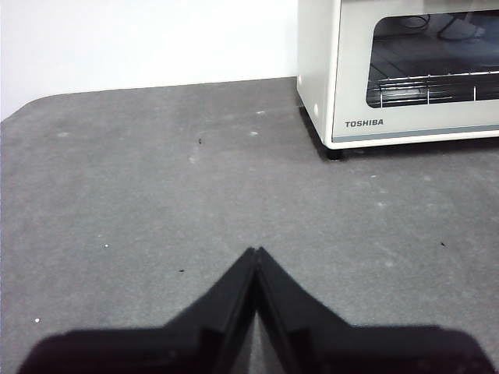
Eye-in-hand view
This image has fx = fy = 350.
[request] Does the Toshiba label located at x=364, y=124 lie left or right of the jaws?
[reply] Right
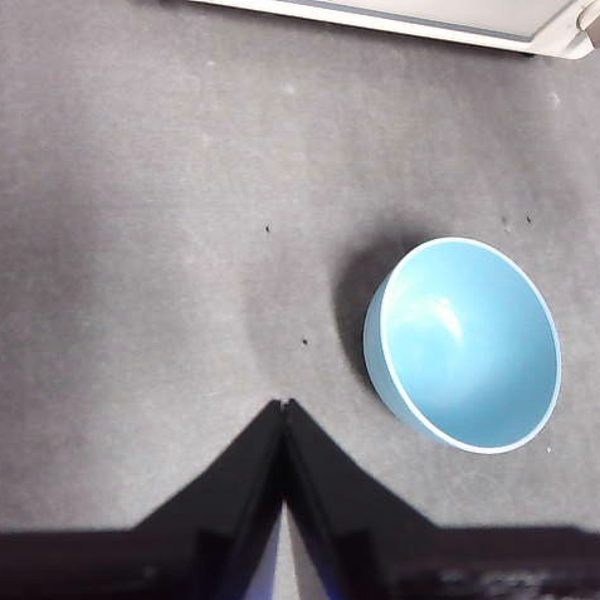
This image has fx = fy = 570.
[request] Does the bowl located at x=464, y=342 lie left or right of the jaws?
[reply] Right
